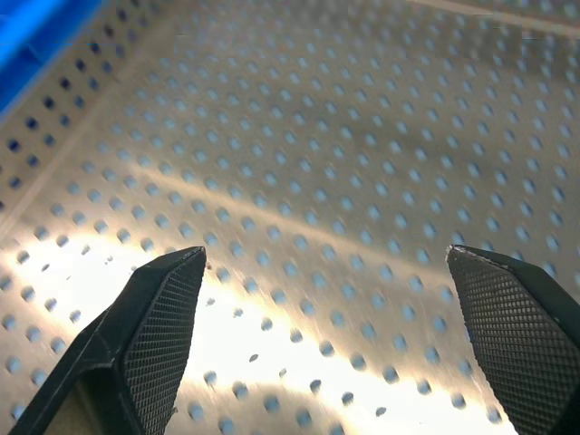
<question>Along the viewing direction, how far away is the spot at 269,212? I need it in inches.</question>
<answer>That's 8.8 in.</answer>
<question>Compare the spot at 406,381 with the spot at 454,175: which one is closer to the camera?</question>
<answer>The nearer one is the spot at 406,381.</answer>
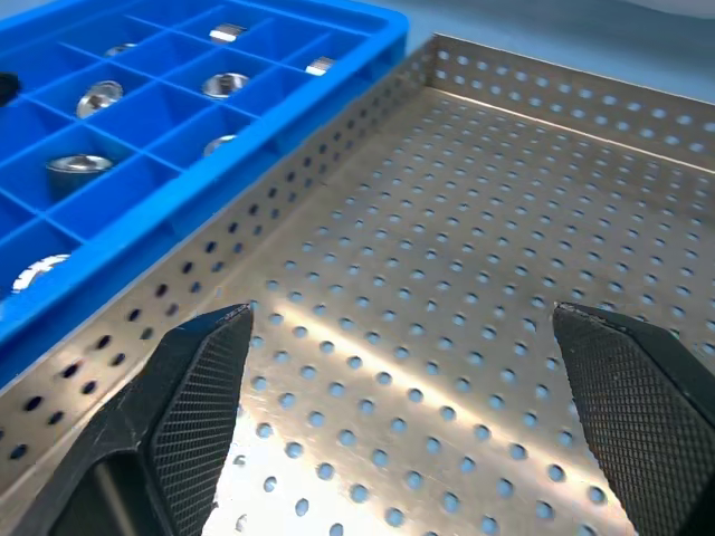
<question>Along the viewing direction, how far away is the spot at 391,430? I need it in inches.</question>
<answer>That's 7.9 in.</answer>
<question>Compare the spot at 380,278 with the spot at 17,40: which one is closer to the camera?</question>
<answer>The nearer one is the spot at 380,278.</answer>
